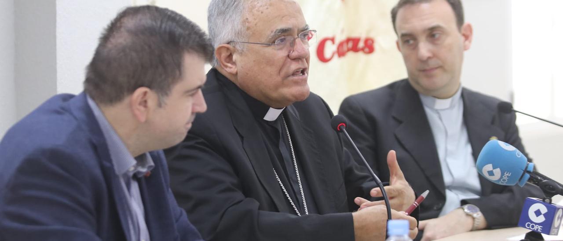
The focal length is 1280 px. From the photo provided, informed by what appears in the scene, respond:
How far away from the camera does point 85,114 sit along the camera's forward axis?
317cm

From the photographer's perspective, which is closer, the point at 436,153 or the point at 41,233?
the point at 41,233

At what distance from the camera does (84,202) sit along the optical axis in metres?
2.97

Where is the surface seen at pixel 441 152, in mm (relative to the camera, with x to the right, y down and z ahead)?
(825, 164, 6570)

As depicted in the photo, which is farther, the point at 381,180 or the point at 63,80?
the point at 381,180

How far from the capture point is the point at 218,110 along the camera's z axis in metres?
4.72

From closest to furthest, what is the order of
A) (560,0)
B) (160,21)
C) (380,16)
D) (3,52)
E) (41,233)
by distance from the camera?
(41,233)
(160,21)
(3,52)
(380,16)
(560,0)

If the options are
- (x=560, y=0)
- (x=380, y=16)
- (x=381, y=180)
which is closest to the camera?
(x=381, y=180)

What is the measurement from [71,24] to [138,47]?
2328mm

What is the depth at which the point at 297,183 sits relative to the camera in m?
5.04

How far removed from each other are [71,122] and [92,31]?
8.44 ft

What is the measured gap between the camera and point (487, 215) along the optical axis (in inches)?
222

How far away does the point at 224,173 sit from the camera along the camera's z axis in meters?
4.39

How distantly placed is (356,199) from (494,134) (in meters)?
1.98

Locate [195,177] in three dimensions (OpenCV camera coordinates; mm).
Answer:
(-293, 196, 4355)

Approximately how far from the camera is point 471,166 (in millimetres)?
6473

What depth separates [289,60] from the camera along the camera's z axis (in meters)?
4.96

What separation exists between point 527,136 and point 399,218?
736cm

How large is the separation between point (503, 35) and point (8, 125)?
23.0 ft

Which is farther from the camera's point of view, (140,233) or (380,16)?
(380,16)

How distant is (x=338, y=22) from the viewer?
28.9 feet

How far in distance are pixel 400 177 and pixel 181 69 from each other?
1914mm

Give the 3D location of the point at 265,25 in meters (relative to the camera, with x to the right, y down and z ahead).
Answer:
(-0.06, -0.36, 4.88)
